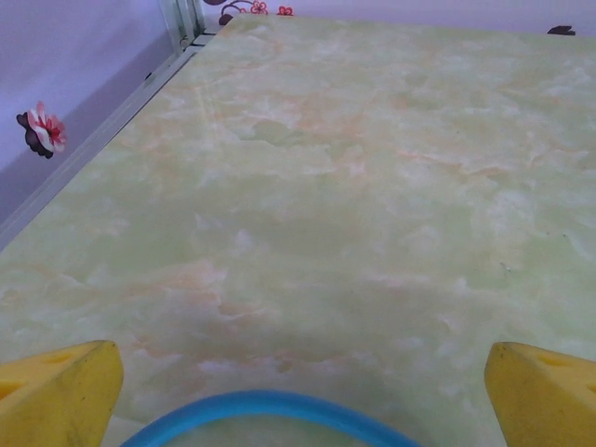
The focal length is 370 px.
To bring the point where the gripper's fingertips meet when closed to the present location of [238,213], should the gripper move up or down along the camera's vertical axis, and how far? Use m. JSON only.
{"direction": "up", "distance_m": 0.035}

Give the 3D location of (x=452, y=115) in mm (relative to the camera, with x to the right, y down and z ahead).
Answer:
(115, -81, 273)

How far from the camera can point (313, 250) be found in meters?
0.20

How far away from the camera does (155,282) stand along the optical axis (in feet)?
0.62

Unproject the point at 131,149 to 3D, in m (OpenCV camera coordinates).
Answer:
(-0.120, -0.053, 0.263)

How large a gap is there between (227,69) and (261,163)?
140 mm

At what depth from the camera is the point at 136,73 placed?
1.284ft

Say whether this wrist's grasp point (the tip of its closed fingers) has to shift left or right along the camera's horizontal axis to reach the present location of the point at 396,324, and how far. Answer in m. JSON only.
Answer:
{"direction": "right", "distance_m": 0.044}

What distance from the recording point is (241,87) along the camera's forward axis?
313mm

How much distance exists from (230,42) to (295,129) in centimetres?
17.0

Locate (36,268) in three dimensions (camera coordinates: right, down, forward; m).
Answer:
(-0.142, 0.025, 0.198)

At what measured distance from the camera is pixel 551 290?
0.17 metres

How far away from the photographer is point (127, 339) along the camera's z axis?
0.17 meters

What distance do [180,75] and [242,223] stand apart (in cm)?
19.4

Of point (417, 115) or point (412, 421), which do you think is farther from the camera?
point (417, 115)

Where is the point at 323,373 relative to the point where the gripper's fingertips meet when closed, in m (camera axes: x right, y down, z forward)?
(0.010, 0.034, 0.060)

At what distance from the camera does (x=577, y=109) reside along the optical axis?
0.27m

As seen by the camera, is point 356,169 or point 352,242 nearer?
point 352,242

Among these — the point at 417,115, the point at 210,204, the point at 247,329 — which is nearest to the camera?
the point at 247,329

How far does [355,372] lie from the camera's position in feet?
0.51

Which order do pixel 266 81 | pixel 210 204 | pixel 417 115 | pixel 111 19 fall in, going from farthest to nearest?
pixel 111 19 > pixel 266 81 > pixel 417 115 > pixel 210 204

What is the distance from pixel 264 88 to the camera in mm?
309

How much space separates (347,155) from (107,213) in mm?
157

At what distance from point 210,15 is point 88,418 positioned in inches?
18.32

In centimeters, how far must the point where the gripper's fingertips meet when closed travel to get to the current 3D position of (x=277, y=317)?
8.0

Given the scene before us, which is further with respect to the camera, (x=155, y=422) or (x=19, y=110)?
(x=19, y=110)

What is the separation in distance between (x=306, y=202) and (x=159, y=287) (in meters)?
0.10
